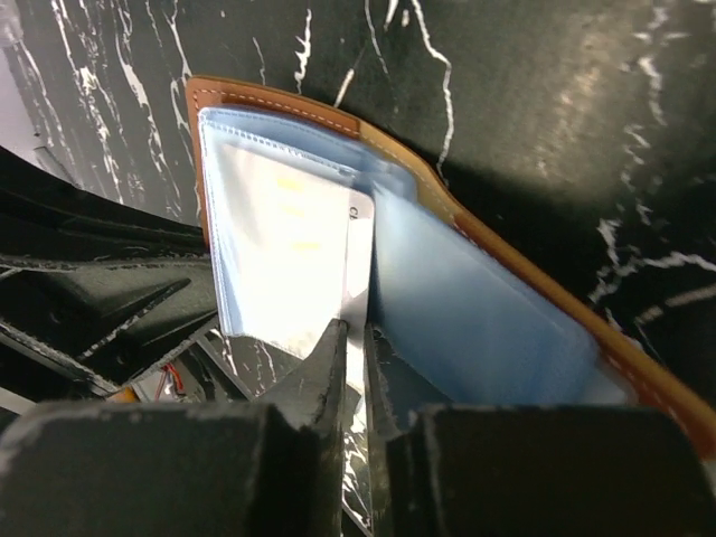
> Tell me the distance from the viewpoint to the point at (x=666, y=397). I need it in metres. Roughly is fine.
0.08 m.
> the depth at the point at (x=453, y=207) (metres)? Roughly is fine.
0.10 m.
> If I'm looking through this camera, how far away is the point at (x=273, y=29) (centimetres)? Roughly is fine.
13 cm.
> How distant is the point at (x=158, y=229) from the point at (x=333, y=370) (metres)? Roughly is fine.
0.10 m.
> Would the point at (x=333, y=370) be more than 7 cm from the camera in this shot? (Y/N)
Y.
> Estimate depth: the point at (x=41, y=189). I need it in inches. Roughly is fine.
6 in.
